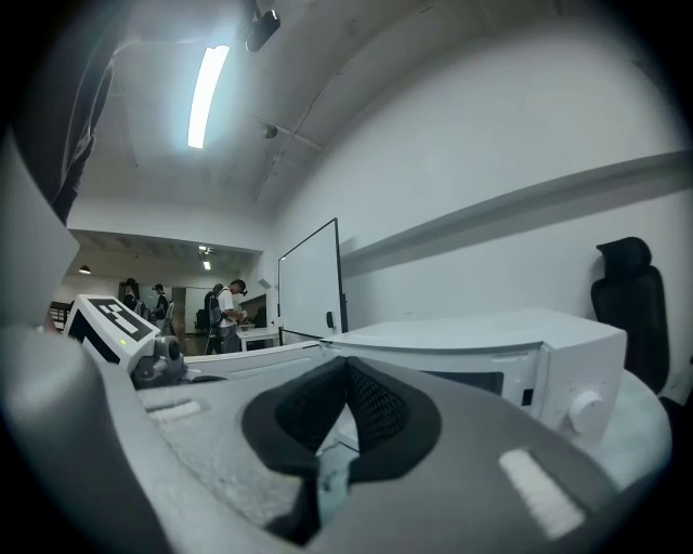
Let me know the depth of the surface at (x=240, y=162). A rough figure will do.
It's about 186 cm away.
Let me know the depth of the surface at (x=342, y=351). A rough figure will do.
It's about 28 cm away.
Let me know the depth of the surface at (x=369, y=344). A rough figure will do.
It's about 25 cm away.
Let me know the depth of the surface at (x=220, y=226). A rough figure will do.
It's about 224 cm away.
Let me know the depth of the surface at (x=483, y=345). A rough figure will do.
It's about 15 cm away.
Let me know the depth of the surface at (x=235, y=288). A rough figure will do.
It's about 209 cm away.
